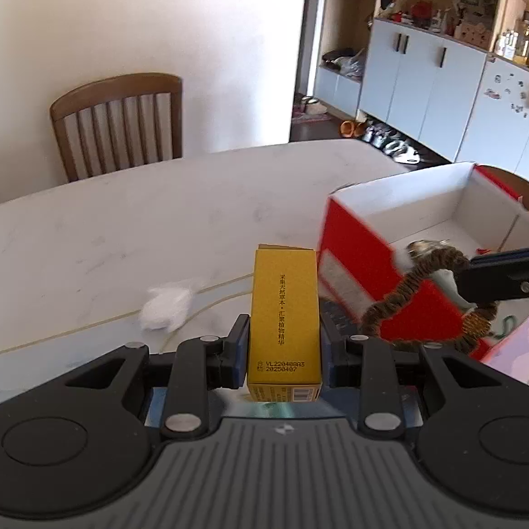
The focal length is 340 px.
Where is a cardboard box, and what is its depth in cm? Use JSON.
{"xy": [283, 370], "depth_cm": 12.3}
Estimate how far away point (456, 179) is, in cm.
44.7
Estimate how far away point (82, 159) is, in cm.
98.9
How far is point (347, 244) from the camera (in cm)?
32.7
